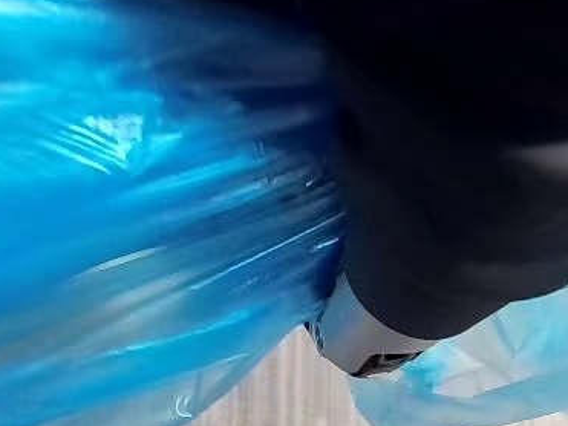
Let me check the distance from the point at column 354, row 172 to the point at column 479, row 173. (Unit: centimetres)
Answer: Close to 2.6 centimeters.
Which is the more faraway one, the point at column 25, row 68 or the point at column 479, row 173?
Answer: The farther one is the point at column 25, row 68.
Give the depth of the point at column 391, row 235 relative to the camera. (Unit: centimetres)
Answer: 8.6 centimeters or so.
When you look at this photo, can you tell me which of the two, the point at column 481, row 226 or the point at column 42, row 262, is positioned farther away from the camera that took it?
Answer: I think the point at column 42, row 262.
